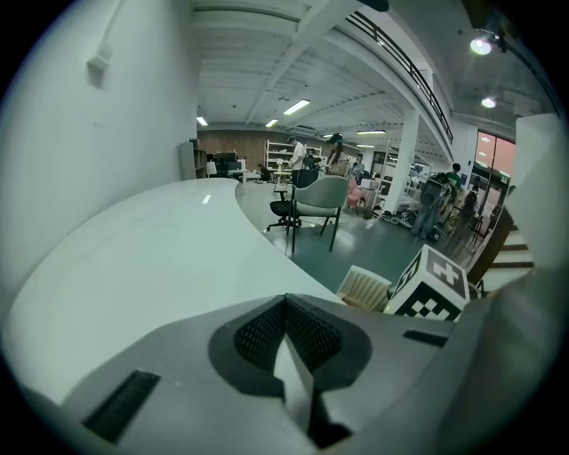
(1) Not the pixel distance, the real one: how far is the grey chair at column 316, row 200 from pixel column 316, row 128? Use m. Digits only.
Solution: 5.48
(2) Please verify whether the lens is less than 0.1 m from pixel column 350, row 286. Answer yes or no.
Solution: no
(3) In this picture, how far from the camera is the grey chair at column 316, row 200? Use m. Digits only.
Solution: 1.05
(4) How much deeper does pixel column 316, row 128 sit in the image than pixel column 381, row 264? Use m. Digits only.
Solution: 3.50
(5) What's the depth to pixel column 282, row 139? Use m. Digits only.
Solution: 4.97
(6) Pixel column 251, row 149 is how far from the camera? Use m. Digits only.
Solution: 4.97
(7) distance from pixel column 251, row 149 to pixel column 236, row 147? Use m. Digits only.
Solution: 0.62
